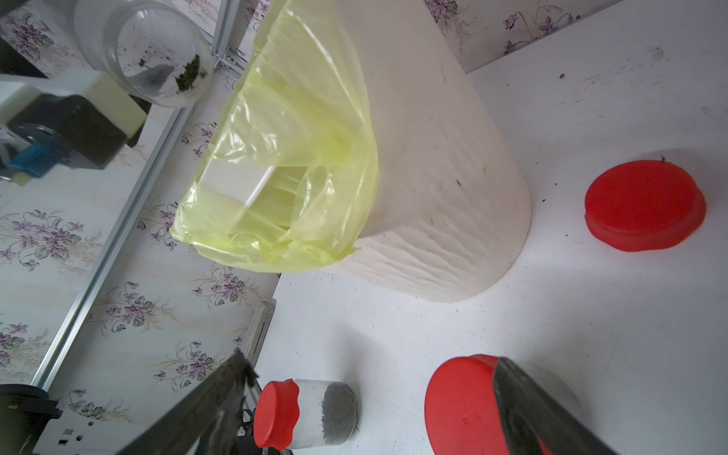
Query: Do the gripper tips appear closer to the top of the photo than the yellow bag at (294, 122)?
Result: No.
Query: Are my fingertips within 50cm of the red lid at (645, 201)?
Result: Yes.
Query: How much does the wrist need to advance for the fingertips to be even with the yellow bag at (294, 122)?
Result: Approximately 6.0cm.
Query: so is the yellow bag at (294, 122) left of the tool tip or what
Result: Yes.
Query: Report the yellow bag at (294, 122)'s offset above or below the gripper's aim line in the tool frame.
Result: Up by 7.6cm.
